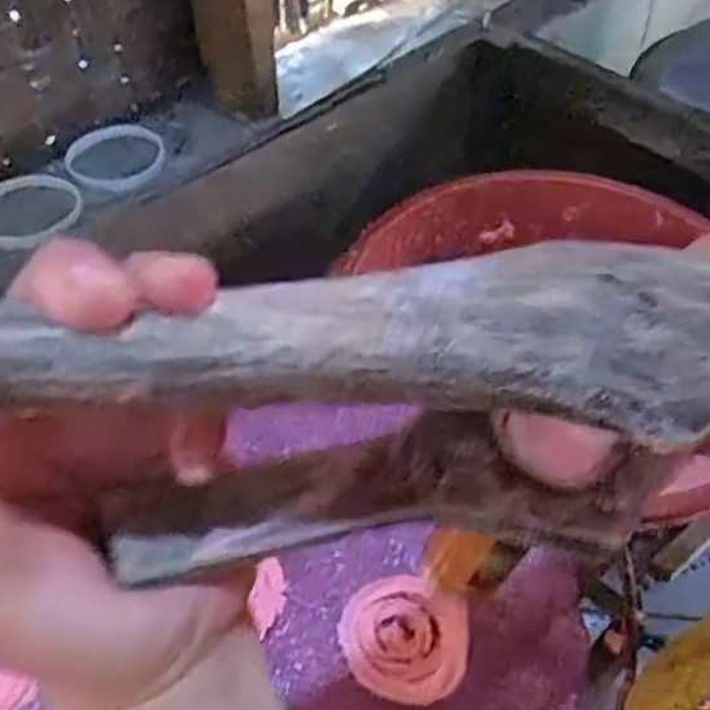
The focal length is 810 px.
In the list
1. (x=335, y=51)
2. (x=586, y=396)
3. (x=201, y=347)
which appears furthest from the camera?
(x=335, y=51)

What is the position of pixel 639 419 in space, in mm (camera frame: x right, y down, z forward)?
(71, 16, 198)

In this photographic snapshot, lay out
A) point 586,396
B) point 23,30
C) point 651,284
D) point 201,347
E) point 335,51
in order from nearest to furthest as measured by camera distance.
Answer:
point 201,347 → point 586,396 → point 651,284 → point 23,30 → point 335,51

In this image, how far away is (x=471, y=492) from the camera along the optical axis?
23.6cm

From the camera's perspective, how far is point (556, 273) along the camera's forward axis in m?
0.215

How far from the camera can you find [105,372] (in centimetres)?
16.7

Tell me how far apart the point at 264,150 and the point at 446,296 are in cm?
61.8

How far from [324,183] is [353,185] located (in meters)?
0.027

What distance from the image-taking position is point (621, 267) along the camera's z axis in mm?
223

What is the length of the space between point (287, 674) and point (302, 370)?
24.9cm

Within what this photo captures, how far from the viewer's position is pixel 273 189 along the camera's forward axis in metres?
0.790

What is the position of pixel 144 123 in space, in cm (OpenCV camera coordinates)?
(-20.5, -22.8, 83.1)

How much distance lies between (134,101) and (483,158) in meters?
0.343

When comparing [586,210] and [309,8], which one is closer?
[586,210]

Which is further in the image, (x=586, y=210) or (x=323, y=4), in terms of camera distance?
(x=323, y=4)

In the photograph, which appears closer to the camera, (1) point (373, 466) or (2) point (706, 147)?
(1) point (373, 466)

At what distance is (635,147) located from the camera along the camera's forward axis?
75.6 cm

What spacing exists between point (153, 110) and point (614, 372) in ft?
2.382

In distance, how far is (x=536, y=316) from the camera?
0.199 meters

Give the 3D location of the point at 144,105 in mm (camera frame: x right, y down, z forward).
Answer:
(-203, -244, 824)

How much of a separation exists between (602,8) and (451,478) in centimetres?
117.3

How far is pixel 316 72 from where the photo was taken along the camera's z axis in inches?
36.18

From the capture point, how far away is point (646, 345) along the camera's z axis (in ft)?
0.667
